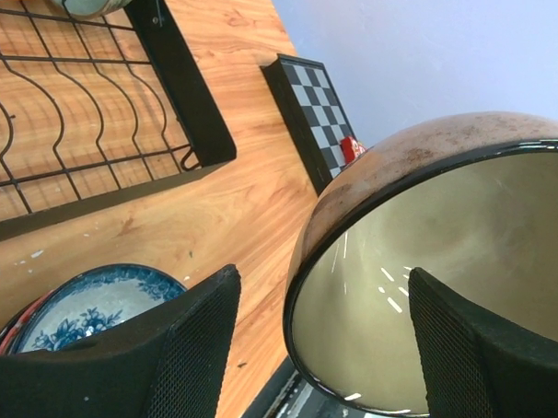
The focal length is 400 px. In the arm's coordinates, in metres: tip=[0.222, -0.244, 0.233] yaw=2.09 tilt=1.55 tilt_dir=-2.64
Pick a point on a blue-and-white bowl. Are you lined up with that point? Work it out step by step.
Blue-and-white bowl: at (110, 294)
Where the gripper would land, going straight down: (322, 271)
Gap right in the picture ≈ -0.016 m
Gap up in the picture ≈ 0.031 m, ignoring height (the point only appears below the landing spot because of the viewpoint)
Picture right, in the arm's axes = (cos(yaw), sin(yaw)) = (cos(2.09), sin(2.09)) = (-0.496, 0.868)
Picture up, in the arm's axes = (-sin(yaw), cos(yaw)) = (-0.868, -0.496)
Move = gap right × picture right + gap up × picture up = -0.016 × (-0.496, 0.868) + 0.031 × (-0.868, -0.496) = (-0.019, -0.029) m
New position = tip + move = (0.222, -0.244) + (-0.019, -0.029) = (0.203, -0.273) m
Distance to move = √((-0.019)² + (-0.029)²) = 0.035 m
Lined up (within 0.02 m)? 0.035 ≥ 0.02, so no
